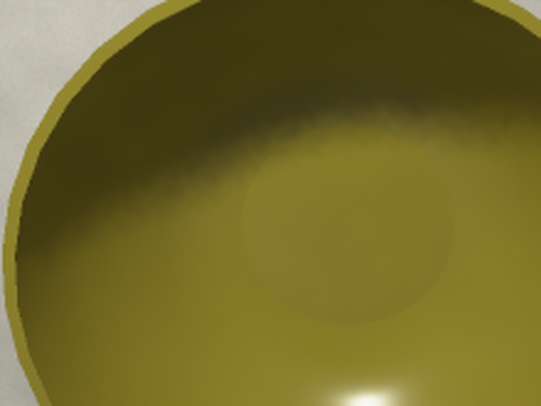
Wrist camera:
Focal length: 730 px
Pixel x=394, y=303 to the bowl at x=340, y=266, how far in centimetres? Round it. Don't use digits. two centimetres
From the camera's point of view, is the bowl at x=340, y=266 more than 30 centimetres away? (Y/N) N
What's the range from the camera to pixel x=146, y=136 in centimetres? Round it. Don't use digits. twenty centimetres
